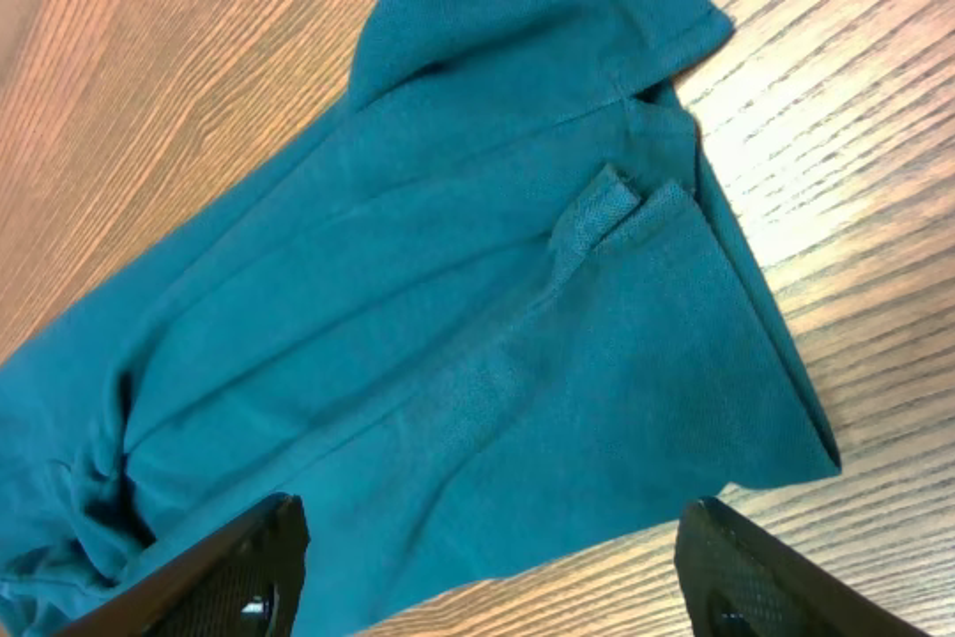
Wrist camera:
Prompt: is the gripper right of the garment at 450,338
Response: yes

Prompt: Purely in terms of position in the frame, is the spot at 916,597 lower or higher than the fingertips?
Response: The spot at 916,597 is lower in the frame.

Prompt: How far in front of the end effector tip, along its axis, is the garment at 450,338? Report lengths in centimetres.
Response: 15.7 centimetres or so.

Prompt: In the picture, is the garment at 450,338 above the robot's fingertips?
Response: Yes.

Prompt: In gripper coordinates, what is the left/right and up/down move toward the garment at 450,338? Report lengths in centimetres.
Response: Move 1.9 centimetres left and 4.5 centimetres down.

